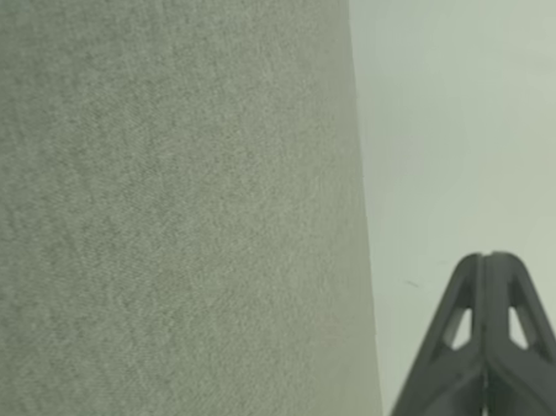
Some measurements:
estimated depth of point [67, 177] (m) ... 0.153
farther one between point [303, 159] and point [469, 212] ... point [469, 212]
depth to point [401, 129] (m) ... 0.597
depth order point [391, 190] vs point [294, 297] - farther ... point [391, 190]
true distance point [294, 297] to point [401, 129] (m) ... 0.359
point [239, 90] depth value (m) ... 0.214
